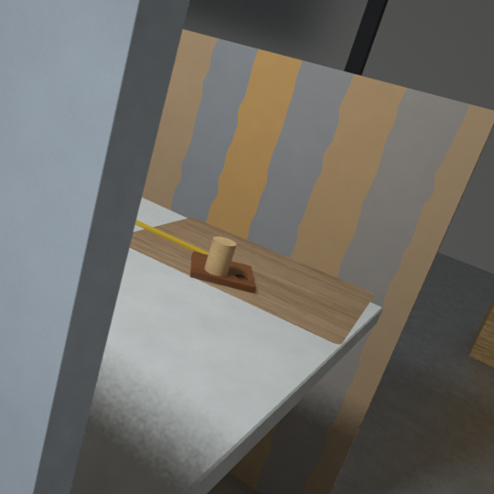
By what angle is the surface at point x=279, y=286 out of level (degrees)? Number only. 0
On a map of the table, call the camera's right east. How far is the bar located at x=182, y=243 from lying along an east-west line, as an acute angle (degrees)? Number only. 25
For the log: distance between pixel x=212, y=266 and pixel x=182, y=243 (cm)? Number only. 11.9
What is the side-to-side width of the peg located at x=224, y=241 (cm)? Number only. 3.3
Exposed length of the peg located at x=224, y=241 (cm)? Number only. 4.5
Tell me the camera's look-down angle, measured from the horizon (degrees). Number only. 17
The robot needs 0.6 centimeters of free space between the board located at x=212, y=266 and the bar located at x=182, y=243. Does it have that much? No
